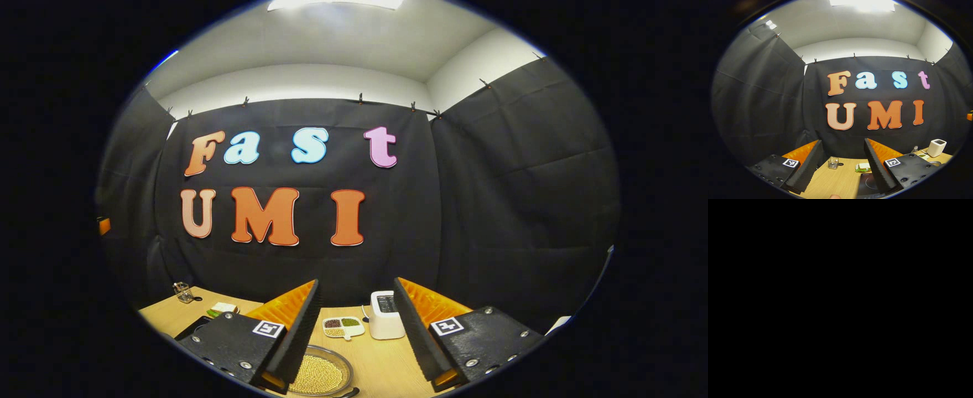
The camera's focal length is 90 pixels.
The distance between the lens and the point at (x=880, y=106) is 795 mm.
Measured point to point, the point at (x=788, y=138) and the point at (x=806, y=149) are 744 mm apart.
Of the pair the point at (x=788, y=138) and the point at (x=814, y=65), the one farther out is the point at (x=814, y=65).
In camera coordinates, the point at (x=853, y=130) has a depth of 798 mm.
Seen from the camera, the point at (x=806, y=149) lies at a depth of 103 mm.
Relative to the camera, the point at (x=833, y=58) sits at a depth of 1192 mm.
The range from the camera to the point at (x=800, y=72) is 1125 mm.
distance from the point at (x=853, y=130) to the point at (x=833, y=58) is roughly 1122 mm
